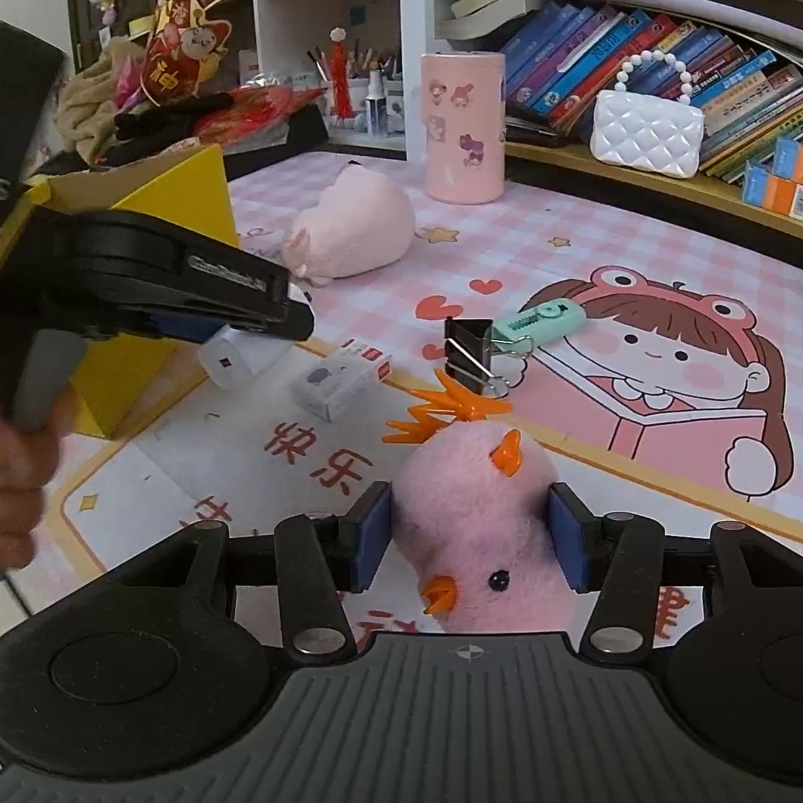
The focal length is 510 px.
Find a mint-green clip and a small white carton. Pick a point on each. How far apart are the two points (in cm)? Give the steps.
Mint-green clip: at (539, 320), depth ≈ 33.1 cm
Small white carton: at (343, 381), depth ≈ 27.8 cm
Offset across the image ≈ 12.3 cm
Depth offset = 33.1 - 27.8 = 5.3 cm
Total distance = sqrt(offset across the image^2 + depth offset^2) = sqrt(12.3^2 + 5.3^2) = 13.4 cm
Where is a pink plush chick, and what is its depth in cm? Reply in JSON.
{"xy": [485, 520], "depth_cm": 12.0}
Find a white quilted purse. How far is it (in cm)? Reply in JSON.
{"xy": [648, 130], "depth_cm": 48.3}
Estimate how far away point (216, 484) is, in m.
0.24
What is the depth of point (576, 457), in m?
0.26
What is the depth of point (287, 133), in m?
0.68
